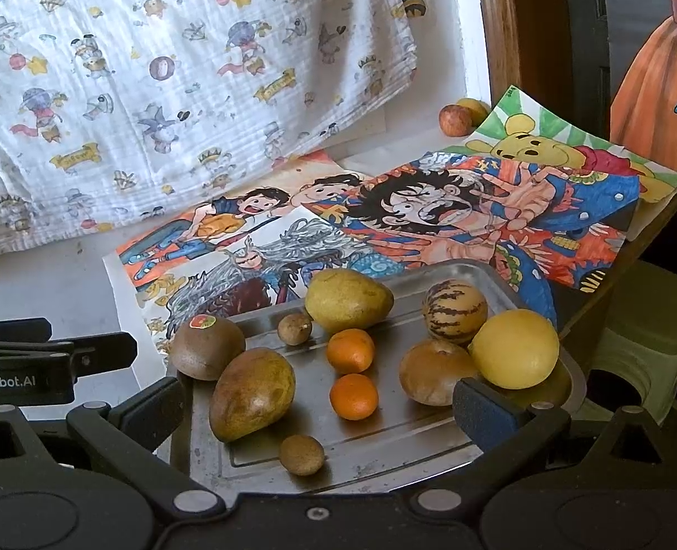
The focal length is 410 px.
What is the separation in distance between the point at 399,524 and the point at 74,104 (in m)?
0.60

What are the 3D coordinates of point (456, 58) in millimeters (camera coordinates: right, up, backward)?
(247, 444, -751)

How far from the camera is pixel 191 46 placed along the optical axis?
0.48 m

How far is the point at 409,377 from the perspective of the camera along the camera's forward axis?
271mm

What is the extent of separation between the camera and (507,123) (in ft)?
2.29

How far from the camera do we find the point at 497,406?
0.10m

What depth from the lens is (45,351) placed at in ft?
0.47

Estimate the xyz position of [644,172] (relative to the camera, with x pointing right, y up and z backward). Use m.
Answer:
(0.486, 0.162, -0.513)

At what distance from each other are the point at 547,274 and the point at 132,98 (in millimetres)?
550

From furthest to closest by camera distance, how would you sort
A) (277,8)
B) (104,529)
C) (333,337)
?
(277,8), (333,337), (104,529)

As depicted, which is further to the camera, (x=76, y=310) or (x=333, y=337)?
(x=76, y=310)

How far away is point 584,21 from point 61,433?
1.01 m

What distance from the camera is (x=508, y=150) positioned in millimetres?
647

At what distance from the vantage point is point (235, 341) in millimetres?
323

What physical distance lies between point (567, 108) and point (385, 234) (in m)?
0.64

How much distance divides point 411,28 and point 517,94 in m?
0.23

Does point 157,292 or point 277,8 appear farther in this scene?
point 277,8

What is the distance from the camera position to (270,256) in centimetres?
48.5

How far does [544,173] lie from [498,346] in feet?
1.11

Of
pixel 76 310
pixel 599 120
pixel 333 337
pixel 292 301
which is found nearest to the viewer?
pixel 333 337

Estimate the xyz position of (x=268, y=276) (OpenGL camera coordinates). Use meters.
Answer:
(-0.073, -0.002, -0.437)

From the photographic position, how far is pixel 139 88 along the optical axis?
480mm
